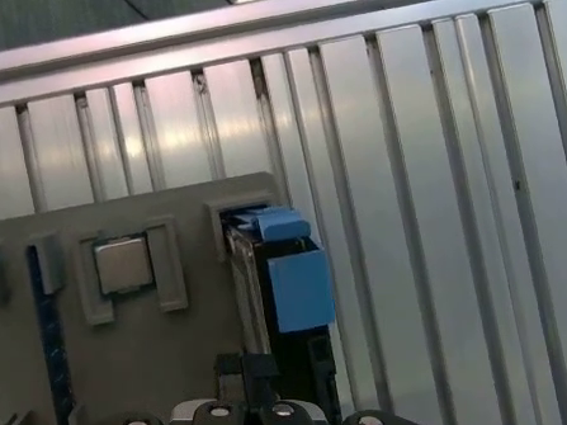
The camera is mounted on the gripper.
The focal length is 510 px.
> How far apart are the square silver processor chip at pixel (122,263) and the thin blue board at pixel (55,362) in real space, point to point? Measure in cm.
7.2 cm
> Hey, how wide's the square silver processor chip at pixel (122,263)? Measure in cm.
3.4 cm
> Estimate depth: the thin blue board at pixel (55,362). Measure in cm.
30.5 cm
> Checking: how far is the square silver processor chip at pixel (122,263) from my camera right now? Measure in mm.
315 mm
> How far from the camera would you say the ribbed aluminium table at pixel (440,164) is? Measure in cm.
33.8 cm
